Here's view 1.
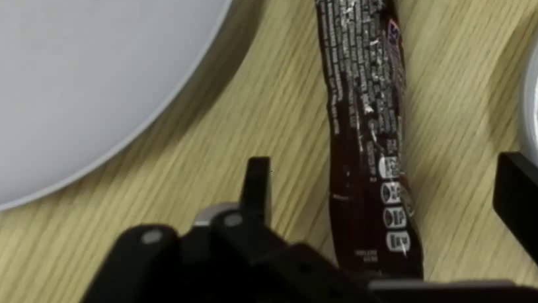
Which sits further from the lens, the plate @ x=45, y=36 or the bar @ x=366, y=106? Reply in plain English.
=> That's the plate.
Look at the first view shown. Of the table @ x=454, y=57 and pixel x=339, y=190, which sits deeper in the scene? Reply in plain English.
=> Farther: the table @ x=454, y=57
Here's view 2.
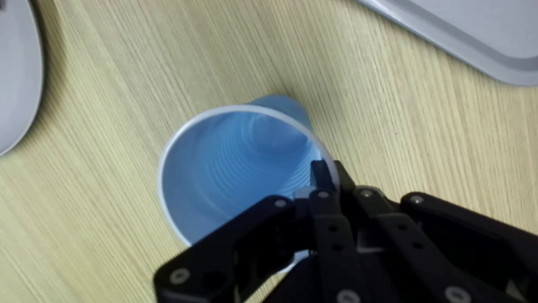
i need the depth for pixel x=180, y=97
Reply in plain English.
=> Approximately 28.6cm.
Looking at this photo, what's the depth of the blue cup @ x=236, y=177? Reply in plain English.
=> 21.3cm or so.
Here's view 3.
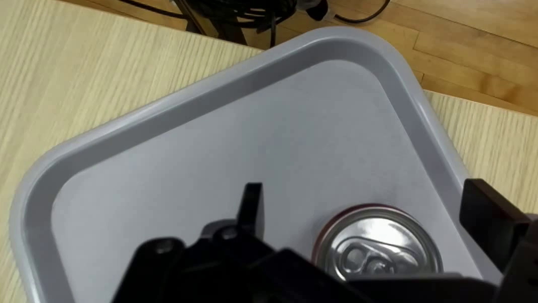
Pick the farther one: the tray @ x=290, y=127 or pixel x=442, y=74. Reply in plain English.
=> Pixel x=442, y=74 sits farther back.
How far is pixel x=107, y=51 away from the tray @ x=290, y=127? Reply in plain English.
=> It comes to 15.7cm.
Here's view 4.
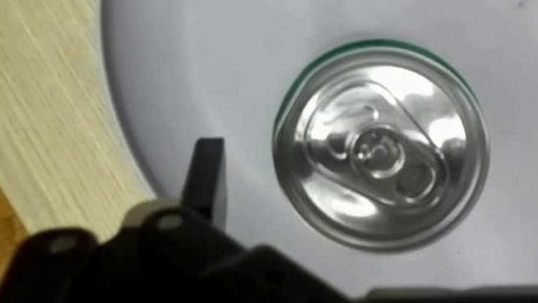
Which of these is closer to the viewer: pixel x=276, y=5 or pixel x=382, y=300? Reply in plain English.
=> Pixel x=382, y=300, it seems.
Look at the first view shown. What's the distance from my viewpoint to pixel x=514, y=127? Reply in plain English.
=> Its depth is about 19.1cm.
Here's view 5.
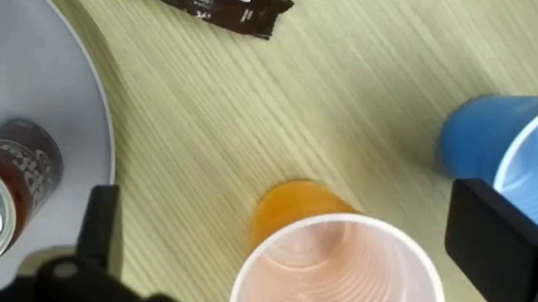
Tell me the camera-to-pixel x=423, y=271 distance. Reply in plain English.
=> Estimated at 27.8cm.
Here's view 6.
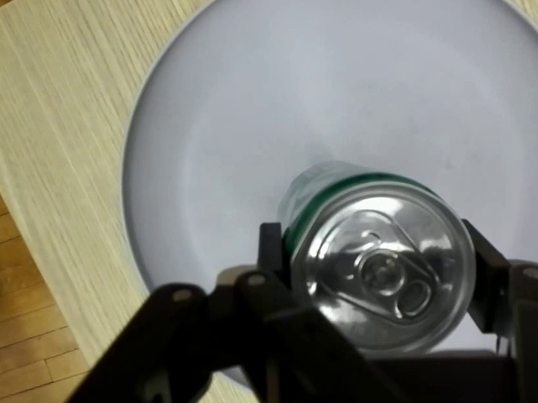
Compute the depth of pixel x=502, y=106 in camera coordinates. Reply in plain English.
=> Roughly 26.4cm from the viewpoint.
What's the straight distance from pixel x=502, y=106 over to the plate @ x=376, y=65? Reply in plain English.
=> Straight line: 7.4cm.
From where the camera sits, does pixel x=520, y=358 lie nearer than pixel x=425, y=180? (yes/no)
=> Yes
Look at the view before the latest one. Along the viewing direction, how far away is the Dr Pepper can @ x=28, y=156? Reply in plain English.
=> About 30.5cm.
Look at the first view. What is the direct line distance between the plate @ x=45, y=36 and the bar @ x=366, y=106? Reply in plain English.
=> Estimated: 13.5cm.
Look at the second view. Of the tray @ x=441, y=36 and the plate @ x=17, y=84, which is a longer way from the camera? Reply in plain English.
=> The plate is deeper.
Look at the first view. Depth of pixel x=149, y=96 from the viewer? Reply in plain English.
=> Roughly 19.6cm from the viewpoint.
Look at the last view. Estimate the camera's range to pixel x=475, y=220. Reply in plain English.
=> Somewhere near 27.4cm.
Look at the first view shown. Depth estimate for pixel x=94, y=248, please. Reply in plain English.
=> Maybe 20.2cm.
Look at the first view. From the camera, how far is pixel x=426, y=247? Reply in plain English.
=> Depth: 19.4cm.
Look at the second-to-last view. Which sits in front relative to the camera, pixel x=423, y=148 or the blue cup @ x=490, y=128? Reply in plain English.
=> The blue cup @ x=490, y=128 is closest.
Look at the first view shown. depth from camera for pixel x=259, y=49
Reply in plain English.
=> Around 19.9cm.
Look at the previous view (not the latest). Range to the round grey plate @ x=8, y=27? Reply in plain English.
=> Estimated at 34.3cm.
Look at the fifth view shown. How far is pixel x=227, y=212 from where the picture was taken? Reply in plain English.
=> Looks like 38.0cm.
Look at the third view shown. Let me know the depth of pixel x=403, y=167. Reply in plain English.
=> Close to 26.6cm.
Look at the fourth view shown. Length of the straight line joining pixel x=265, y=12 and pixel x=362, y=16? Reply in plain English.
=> Looks like 4.2cm.
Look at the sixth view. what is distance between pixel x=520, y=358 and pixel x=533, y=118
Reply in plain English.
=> They're about 21.4cm apart.
